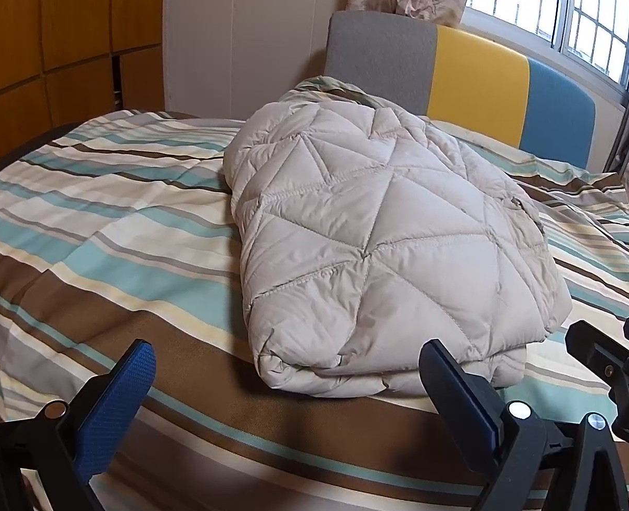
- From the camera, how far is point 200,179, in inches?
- 16.9in
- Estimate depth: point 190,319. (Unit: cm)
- 24.4cm
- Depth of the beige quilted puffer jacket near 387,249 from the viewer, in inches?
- 7.3in
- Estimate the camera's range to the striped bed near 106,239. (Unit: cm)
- 30.0cm
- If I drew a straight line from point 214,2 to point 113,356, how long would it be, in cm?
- 165.8cm
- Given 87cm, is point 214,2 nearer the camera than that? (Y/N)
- N
